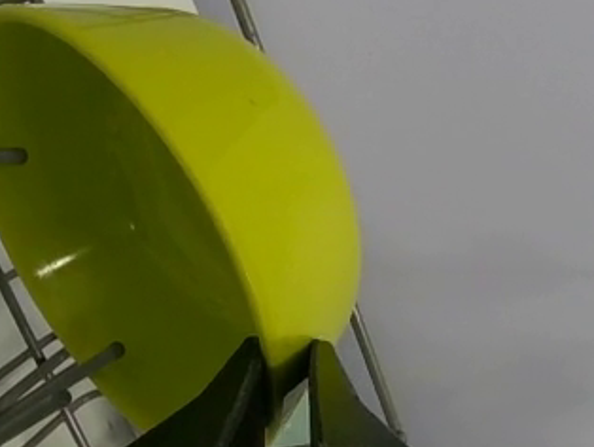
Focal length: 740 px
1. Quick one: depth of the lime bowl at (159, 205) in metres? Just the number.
0.206
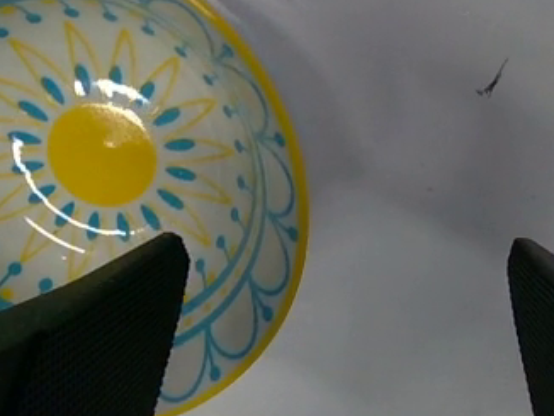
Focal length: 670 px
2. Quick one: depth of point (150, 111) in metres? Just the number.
0.194
